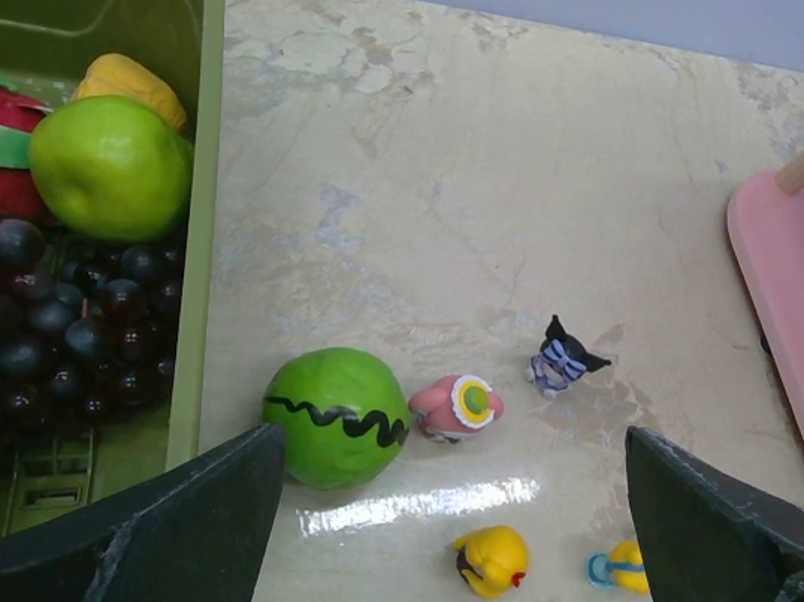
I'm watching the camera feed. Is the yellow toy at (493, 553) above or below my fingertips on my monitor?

below

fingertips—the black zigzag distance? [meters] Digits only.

0.175

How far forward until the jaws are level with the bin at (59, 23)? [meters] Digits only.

0.300

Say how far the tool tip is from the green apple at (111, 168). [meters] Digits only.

0.232

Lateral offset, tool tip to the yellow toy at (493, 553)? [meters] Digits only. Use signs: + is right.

0.014

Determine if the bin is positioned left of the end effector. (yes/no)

yes

